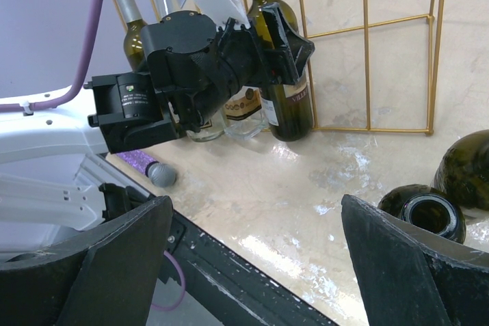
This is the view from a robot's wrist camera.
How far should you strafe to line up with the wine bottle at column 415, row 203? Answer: right 9.9 cm
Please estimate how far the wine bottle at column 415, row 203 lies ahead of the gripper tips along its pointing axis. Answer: 2.4 cm
